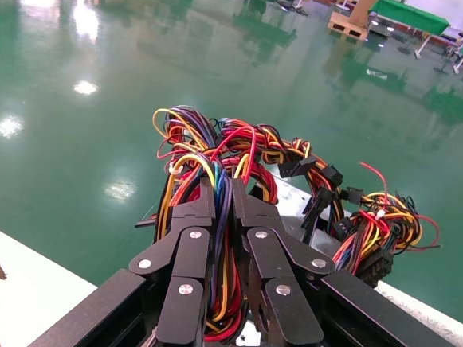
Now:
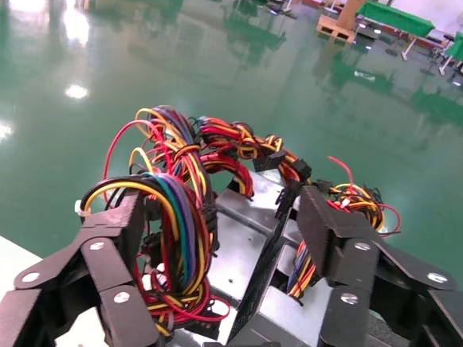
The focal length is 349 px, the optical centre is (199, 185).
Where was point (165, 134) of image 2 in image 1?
[183, 135]
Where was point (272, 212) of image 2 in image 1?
[298, 221]
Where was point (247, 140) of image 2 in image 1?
[273, 144]
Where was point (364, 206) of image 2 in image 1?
[400, 217]
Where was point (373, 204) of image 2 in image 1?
[409, 216]
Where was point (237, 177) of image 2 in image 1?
[261, 183]
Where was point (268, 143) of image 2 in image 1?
[296, 148]
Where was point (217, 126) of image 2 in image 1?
[240, 129]
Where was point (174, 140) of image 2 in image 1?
[193, 142]
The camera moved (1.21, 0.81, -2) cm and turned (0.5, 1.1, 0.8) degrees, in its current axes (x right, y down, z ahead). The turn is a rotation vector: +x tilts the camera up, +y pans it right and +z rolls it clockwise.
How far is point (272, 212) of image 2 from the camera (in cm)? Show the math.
Match in image 1: (298, 221)
Lens distortion: small
With the camera's turn undone = (298, 221) rotated by (-0.5, -1.1, -0.8) degrees = (291, 223)
Shift in x = 291 - 272 = 19 px
Pixels from centre = 291 - 199 = 92 px
Depth = (focal length * move right - pixels from centre * move ahead) / shift = (349 * 1.21 - 92 * (-2)) / 19 = (422.29 - (-184)) / 19 = 606.29 / 19 = 31.9 cm
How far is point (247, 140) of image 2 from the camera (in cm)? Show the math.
Match in image 1: (273, 144)
Lens distortion: small
With the camera's turn undone = (273, 144) rotated by (-0.5, -1.1, -0.8) degrees = (265, 146)
Shift in x = 265 - 247 = 18 px
Pixels from centre = 265 - 199 = 66 px
Depth = (focal length * move right - pixels from centre * move ahead) / shift = (349 * 1.21 - 66 * (-2)) / 18 = (422.29 - (-132)) / 18 = 554.29 / 18 = 30.8 cm
